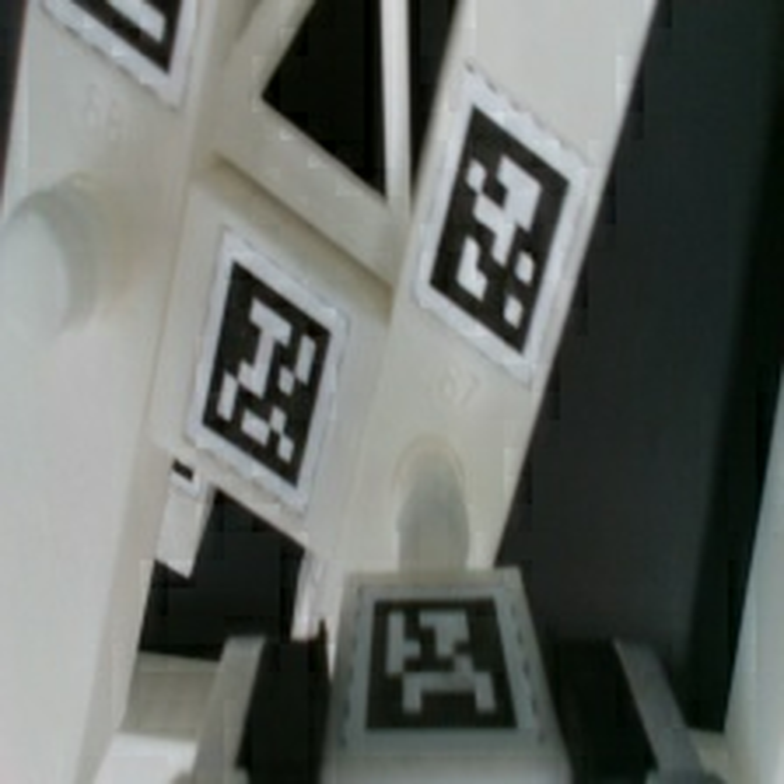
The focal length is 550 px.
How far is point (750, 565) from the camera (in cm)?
22.3
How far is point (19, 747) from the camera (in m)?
0.12
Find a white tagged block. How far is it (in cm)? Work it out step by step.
Position in the image: (274, 348)
Endpoints: (165, 336), (373, 382)
Size in the image = √((373 - 165)² + (382 - 336)²) = 213 px
Real size ≈ 4.0 cm
Depth = focal length · real size / size in the image = 550 · 4.0 / 213 = 10.3 cm
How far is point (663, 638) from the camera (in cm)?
22.8
